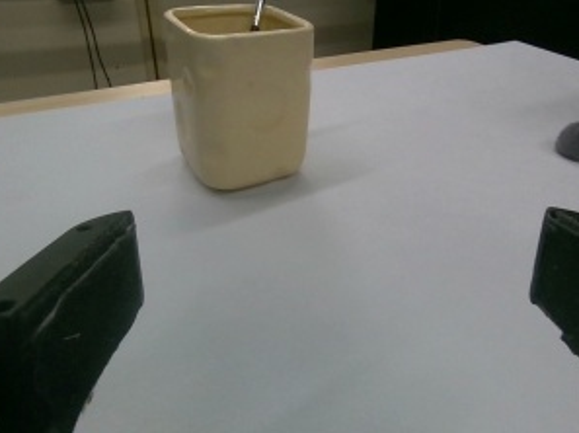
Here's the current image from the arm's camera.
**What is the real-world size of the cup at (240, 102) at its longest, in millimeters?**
134 millimeters

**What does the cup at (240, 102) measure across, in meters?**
0.091 meters

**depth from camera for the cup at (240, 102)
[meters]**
0.261 meters

